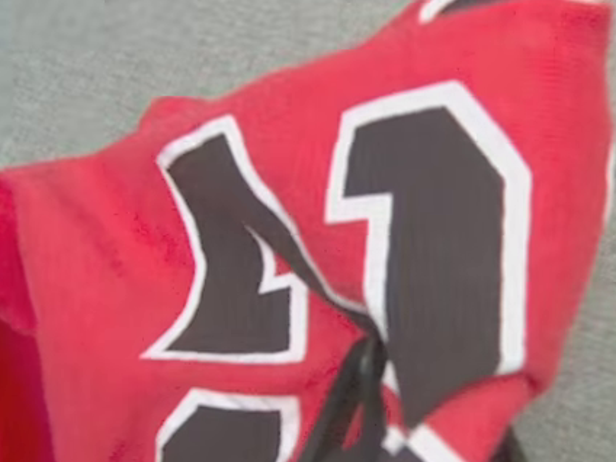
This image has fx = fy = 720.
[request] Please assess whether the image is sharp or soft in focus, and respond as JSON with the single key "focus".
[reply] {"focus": "soft"}
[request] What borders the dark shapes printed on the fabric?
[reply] White outlines
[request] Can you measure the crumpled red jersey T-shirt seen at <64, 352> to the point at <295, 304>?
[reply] 4.8 centimeters
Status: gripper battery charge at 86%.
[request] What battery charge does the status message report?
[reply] 86%
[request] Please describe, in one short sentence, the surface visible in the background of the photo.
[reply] The background is a plain, grey, finely textured surface.
